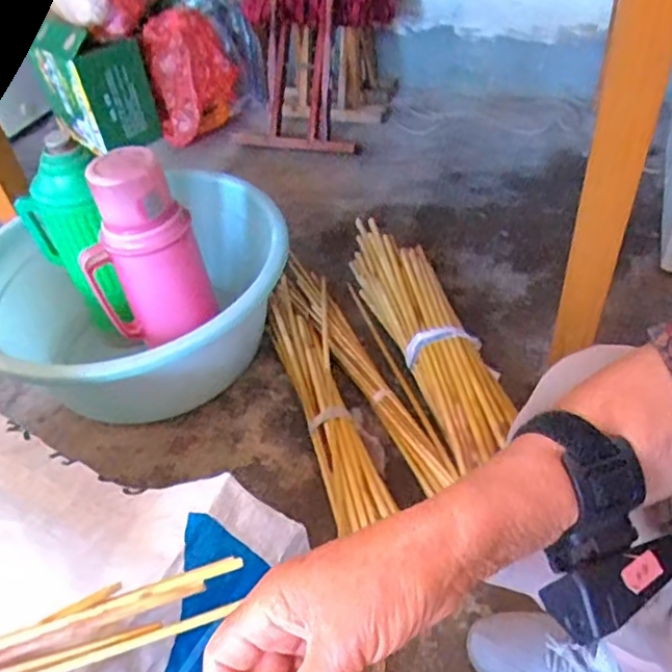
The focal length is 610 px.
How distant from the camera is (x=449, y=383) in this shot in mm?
820

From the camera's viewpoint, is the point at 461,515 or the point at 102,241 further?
the point at 102,241

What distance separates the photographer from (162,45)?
133.1 centimetres

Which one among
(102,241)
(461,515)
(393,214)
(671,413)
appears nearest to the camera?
(461,515)

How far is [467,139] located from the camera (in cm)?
130.6

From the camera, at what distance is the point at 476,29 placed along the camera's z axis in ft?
4.342

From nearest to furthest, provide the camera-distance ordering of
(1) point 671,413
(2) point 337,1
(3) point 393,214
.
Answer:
1. (1) point 671,413
2. (3) point 393,214
3. (2) point 337,1

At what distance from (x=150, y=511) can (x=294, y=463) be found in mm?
337

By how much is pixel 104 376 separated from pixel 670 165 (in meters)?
1.111

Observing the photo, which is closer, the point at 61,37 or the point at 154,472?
the point at 154,472

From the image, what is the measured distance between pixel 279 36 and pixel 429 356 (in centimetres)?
90.8

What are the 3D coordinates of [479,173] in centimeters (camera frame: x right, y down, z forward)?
(28.8, -32.8, 123.4)

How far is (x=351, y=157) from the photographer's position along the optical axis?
1.302 m

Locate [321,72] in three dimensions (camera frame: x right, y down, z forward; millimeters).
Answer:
(-31, -577, 1341)

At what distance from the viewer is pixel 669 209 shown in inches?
48.57

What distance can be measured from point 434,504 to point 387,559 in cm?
3.5

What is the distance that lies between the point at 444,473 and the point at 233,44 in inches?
45.44

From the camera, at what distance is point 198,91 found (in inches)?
54.26

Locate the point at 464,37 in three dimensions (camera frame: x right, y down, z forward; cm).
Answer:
(28.5, -66.1, 136.0)

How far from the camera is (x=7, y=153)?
89.7 cm

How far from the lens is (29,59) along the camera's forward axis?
4.581 feet

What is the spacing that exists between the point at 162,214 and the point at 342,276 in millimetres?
381
